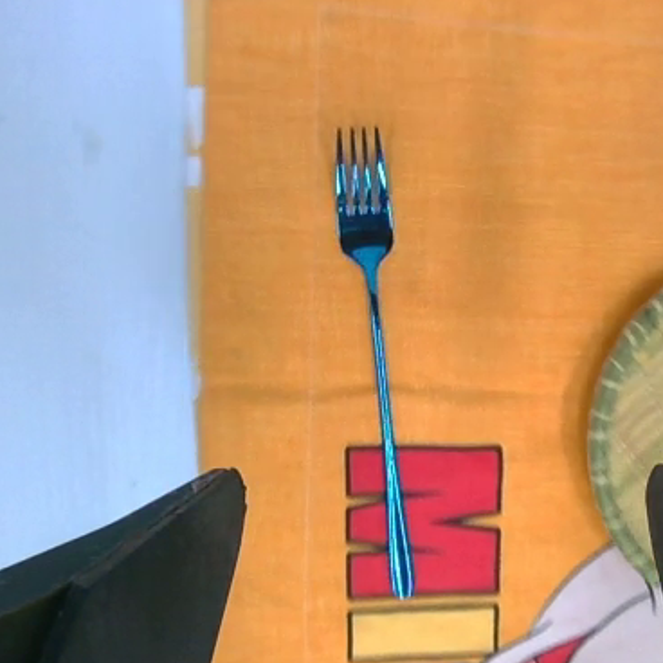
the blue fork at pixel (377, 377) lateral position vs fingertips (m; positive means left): 0.030
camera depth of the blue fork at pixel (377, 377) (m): 0.323
